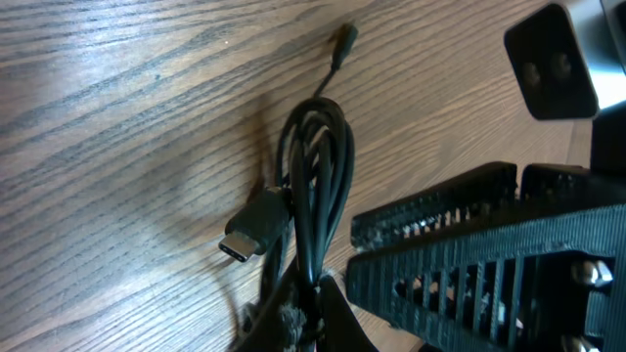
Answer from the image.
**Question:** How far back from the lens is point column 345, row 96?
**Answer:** 25.9 centimetres

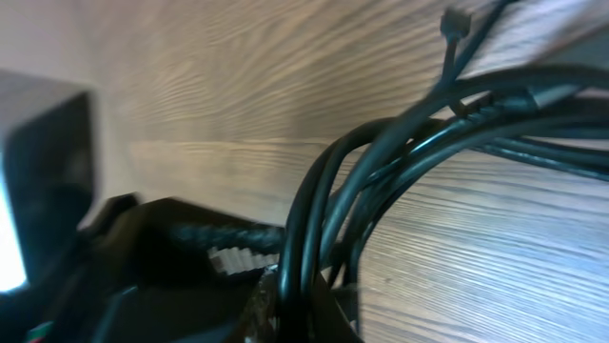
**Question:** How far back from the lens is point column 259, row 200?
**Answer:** 42.7 centimetres

